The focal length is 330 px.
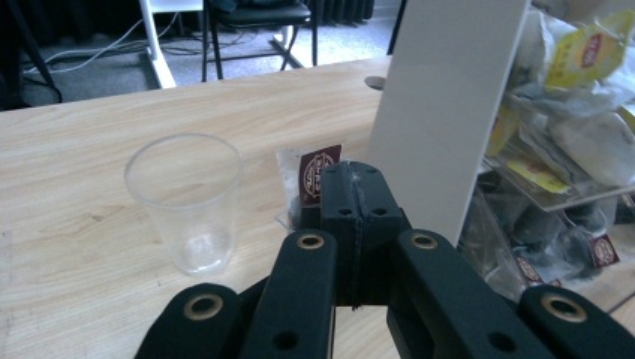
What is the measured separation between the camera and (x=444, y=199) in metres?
0.205

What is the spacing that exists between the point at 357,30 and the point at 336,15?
0.184 metres

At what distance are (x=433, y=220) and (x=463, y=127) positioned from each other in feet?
0.225

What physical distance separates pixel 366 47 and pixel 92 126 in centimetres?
198.7

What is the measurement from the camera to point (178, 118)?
38.9 cm

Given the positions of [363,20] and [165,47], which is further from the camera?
[363,20]

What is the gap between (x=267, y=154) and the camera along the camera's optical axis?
362 millimetres

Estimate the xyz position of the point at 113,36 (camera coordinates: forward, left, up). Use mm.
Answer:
(1734, 1100, 772)

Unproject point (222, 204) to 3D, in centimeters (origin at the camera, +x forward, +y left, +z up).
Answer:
(20.0, 5.9, -1.5)

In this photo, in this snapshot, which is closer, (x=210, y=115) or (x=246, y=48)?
(x=210, y=115)

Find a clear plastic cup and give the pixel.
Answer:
(187,201)

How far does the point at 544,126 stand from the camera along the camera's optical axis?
0.159m

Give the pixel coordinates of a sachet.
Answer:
(309, 187)

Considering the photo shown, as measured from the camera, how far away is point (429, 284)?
0.060 meters

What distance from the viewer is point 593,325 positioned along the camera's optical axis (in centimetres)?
5.2

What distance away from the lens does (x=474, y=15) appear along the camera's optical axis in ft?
0.529

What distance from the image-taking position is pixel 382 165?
259 mm

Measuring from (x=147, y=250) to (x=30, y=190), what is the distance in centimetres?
13.3

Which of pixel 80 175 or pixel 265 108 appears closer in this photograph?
pixel 80 175
